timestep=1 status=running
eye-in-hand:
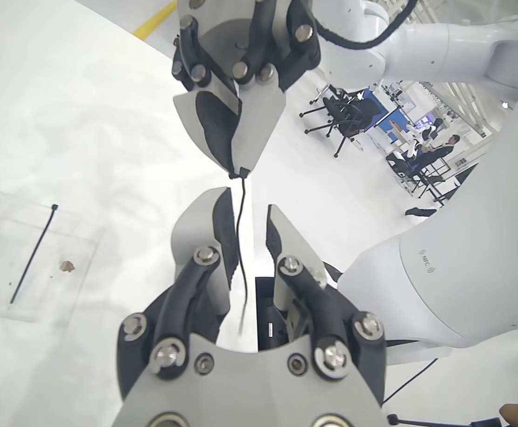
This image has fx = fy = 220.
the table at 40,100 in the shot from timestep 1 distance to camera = 0.278 meters.
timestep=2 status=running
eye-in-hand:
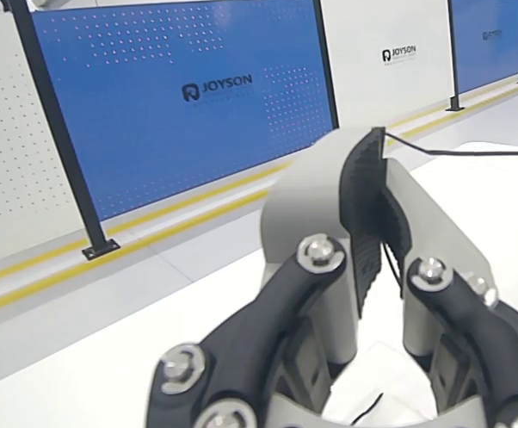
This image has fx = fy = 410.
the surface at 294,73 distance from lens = 2.443 meters.
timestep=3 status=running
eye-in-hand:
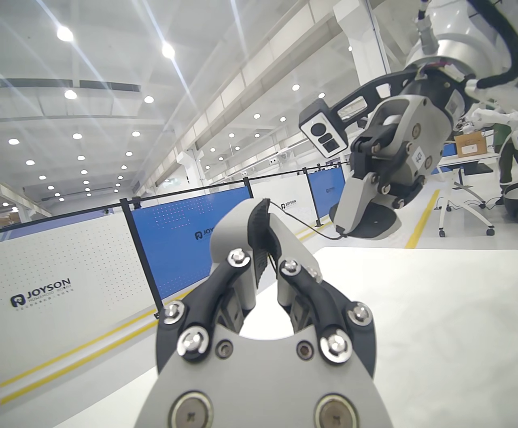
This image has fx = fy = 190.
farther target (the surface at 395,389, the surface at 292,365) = The surface at 395,389.
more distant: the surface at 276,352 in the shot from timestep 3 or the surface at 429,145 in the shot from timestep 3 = The surface at 429,145 in the shot from timestep 3.
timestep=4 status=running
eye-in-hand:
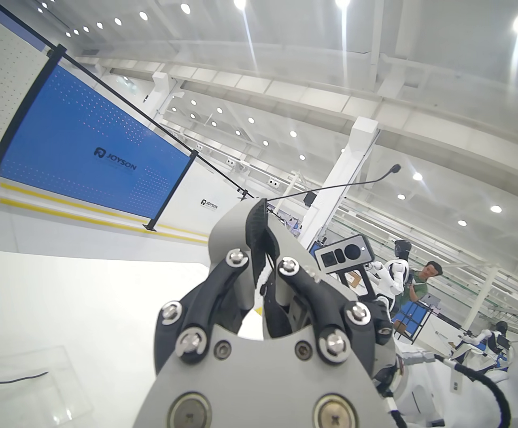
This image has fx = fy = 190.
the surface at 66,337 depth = 0.266 meters.
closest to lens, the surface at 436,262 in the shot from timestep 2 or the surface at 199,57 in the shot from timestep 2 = The surface at 436,262 in the shot from timestep 2.
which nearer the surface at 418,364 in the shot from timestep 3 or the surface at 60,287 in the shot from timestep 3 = The surface at 418,364 in the shot from timestep 3.
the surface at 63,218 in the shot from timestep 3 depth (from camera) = 1.420 meters.
